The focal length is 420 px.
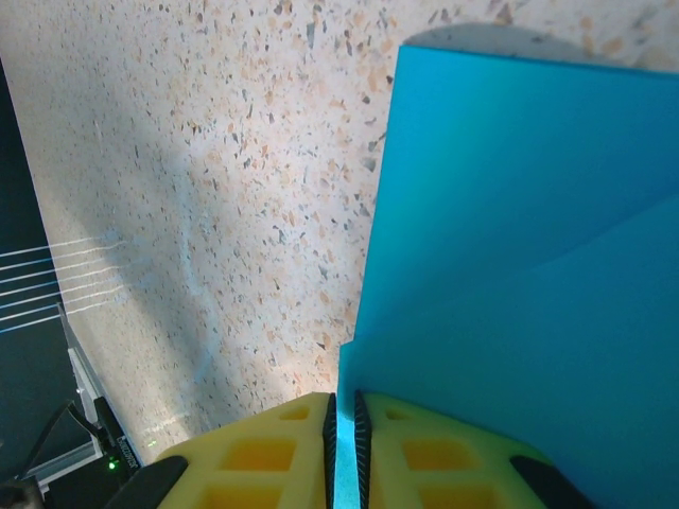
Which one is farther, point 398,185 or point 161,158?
point 161,158

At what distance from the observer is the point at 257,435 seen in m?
0.070

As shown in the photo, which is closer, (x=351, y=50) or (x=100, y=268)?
(x=351, y=50)

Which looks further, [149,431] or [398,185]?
[149,431]

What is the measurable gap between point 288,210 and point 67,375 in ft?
2.389

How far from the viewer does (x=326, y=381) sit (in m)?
0.108

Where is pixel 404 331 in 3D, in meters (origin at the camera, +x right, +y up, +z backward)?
(0.012, -0.013, -0.077)

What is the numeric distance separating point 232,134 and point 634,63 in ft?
0.303

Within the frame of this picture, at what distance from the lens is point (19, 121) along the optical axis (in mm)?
440

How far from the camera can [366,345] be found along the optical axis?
86 mm

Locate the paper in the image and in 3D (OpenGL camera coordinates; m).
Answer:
[510,266], at (0.024, -0.001, -0.059)

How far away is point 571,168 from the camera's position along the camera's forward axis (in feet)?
0.164

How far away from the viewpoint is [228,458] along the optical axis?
6.6 cm

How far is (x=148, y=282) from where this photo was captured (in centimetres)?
21.2

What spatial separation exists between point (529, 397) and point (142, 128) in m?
0.165

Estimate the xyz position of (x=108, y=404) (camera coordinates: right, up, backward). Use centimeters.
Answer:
(-25.7, -16.1, -45.5)

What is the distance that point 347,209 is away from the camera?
0.085 m

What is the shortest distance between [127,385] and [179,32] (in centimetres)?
29.7
